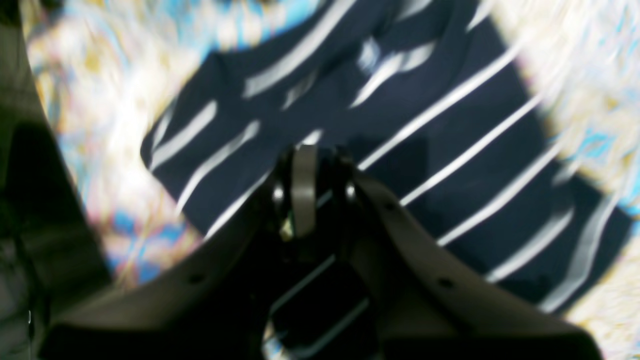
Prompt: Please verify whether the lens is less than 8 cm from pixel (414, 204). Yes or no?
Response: No

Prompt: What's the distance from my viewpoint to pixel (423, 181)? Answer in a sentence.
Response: It's 18.8 cm away.

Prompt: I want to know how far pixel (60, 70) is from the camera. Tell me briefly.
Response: Approximately 17.1 cm.

